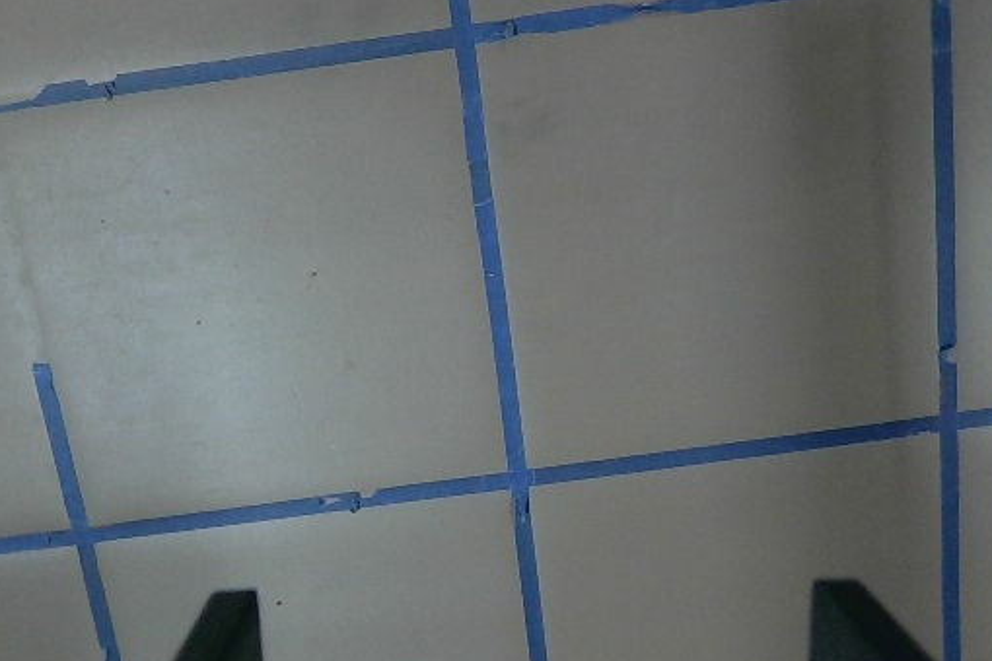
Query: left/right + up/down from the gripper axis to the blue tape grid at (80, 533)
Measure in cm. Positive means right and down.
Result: [-22.7, 12.2]
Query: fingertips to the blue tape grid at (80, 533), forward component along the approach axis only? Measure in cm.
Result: 33.5
